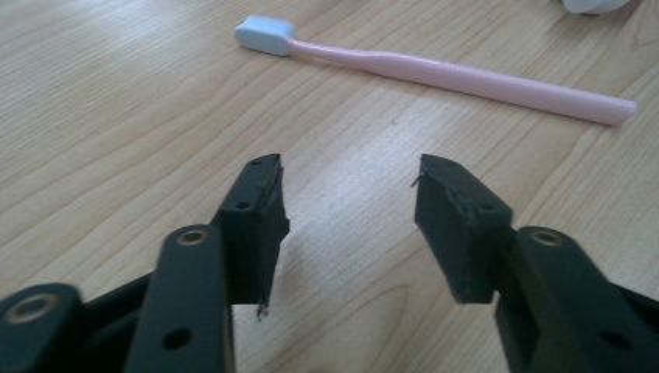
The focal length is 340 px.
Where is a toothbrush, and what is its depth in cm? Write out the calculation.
Pixel: (435, 72)
Opposite edges: (237, 28), (627, 118)
Span in pixels = sqrt((627 - 237)^2 + (118 - 28)^2) = 400 px
Real span ≈ 18.7 cm
Distance = focal length * real span / span in pixels = 340 * 18.7 / 400 = 15.9 cm
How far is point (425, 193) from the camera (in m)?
0.100
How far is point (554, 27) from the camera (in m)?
0.184
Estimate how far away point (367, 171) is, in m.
0.145
